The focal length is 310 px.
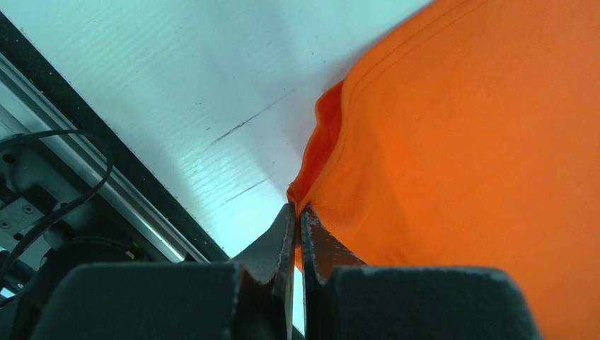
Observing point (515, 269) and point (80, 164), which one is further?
point (515, 269)

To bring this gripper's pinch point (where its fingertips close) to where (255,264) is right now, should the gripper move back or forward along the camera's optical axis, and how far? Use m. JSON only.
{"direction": "back", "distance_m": 0.071}

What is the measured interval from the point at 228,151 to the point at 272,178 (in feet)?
0.12

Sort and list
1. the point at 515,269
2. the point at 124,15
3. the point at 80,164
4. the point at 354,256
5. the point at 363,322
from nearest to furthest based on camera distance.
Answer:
the point at 363,322 < the point at 354,256 < the point at 124,15 < the point at 80,164 < the point at 515,269

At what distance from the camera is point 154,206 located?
0.711 ft

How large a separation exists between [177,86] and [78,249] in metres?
0.12

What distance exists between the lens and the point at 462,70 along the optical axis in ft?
0.65

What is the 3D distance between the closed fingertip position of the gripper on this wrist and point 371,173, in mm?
85

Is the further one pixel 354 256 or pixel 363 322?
pixel 354 256

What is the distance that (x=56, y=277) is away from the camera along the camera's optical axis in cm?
18.4

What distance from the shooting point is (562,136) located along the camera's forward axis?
0.23m

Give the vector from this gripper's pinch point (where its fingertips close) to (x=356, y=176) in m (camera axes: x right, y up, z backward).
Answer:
(0.040, 0.017, -0.061)

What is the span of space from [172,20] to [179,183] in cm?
10.0

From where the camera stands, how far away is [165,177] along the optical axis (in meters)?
0.20

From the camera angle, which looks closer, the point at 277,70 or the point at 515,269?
the point at 277,70

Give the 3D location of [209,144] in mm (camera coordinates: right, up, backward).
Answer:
(-57, 19, -200)

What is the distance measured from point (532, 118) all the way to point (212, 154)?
228mm

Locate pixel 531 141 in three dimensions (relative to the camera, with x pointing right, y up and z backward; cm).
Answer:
(17.4, 2.5, -22.6)

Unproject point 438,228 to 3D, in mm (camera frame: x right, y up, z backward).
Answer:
(112, -43, -247)

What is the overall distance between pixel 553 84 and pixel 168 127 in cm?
26.1

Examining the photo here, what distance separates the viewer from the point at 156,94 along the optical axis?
18.2cm

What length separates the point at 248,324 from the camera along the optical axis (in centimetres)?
4.1

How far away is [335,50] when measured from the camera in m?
0.19

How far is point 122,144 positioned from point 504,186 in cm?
27.7

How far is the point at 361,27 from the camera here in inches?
7.19

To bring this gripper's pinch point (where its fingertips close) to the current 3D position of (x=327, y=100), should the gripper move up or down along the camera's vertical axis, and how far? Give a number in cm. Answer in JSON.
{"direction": "up", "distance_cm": 6.5}

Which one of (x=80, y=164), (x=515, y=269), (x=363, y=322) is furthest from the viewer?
(x=515, y=269)
